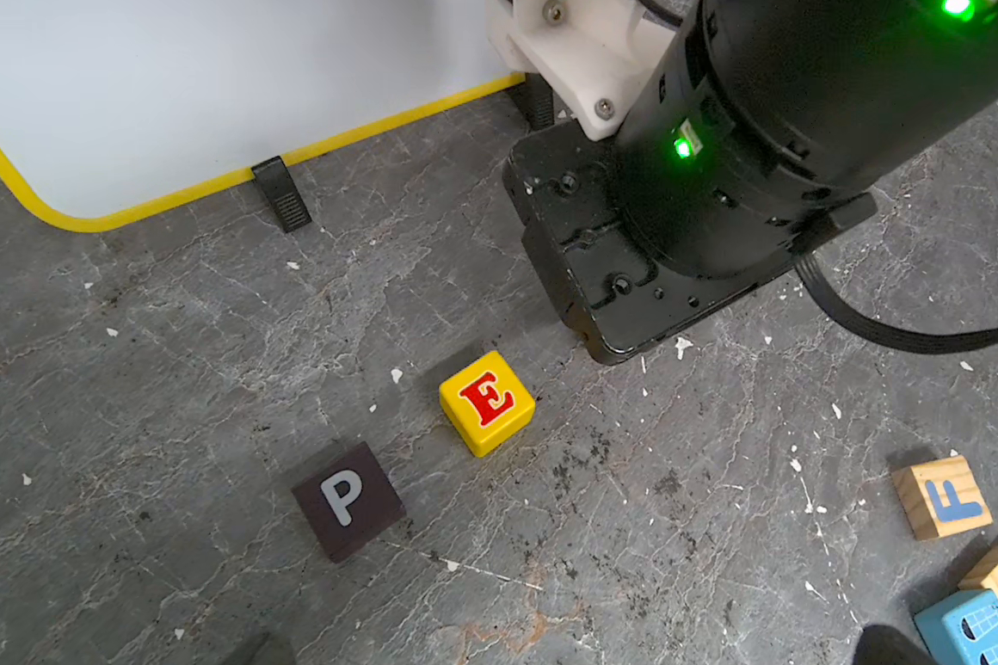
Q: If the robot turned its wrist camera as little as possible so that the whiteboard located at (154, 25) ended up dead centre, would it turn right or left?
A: left
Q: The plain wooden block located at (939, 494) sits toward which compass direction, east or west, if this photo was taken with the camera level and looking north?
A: east
